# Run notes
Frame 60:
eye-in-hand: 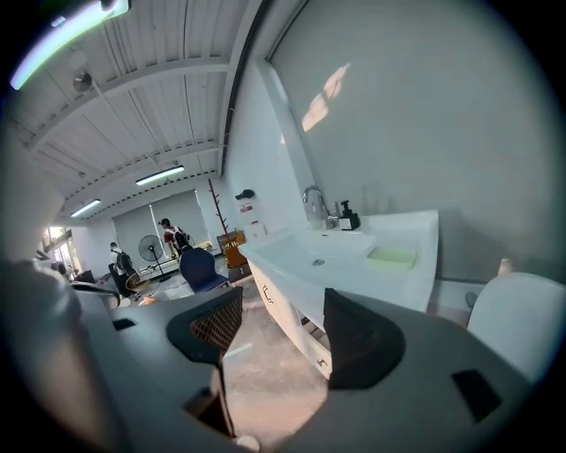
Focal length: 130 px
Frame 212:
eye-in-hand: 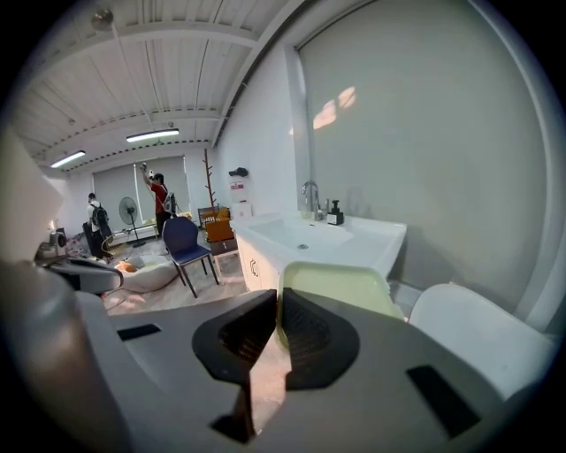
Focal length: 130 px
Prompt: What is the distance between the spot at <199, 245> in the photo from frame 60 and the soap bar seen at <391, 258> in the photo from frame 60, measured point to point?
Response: around 4.81 m

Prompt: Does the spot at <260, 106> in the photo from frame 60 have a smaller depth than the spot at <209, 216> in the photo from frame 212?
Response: yes

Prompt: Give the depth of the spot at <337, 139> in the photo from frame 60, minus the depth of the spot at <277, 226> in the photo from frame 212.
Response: -0.31 m

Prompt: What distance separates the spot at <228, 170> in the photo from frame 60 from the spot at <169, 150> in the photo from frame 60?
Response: around 1.57 m

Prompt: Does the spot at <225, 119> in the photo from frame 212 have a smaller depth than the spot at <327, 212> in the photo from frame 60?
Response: no

